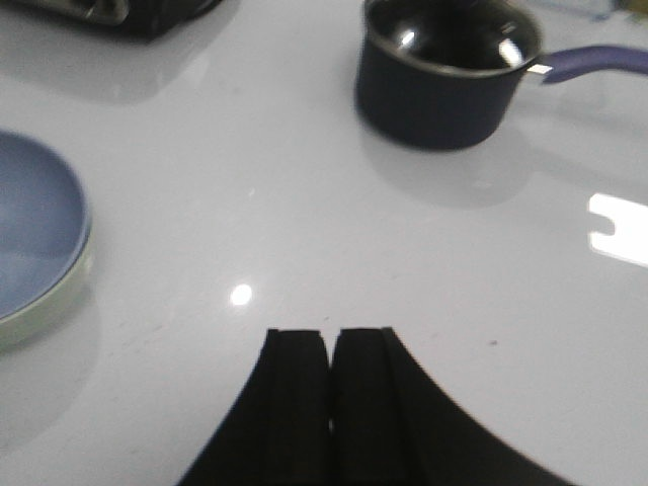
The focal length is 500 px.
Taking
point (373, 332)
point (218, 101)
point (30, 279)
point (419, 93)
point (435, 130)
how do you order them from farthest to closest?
point (218, 101), point (435, 130), point (419, 93), point (30, 279), point (373, 332)

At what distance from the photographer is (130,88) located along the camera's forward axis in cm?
52.2

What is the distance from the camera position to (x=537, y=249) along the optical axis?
427 mm

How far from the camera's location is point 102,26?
0.56m

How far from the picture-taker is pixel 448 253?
41.4 centimetres

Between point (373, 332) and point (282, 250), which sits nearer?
point (373, 332)

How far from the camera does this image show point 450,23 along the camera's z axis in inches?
18.21

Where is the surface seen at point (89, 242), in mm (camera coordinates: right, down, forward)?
(-151, 7, 327)

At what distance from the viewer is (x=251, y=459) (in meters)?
0.07

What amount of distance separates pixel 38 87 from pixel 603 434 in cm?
57.4

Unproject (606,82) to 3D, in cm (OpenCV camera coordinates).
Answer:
(35.0, -18.2, 61.5)

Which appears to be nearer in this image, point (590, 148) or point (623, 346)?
point (623, 346)

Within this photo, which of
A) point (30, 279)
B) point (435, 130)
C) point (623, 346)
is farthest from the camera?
point (435, 130)

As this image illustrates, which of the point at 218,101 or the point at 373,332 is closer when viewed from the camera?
the point at 373,332

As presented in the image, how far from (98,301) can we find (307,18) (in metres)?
0.46

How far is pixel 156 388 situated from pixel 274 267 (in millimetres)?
121

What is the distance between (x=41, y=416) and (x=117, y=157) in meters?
0.23

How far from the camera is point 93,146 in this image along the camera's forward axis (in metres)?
0.46

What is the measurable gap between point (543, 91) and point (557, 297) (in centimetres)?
29.8

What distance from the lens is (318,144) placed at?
49.2cm

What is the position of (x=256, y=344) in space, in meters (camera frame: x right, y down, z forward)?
(-0.044, 0.078, 0.345)

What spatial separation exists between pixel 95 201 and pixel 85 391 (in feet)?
0.55

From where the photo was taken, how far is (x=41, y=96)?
1.640ft
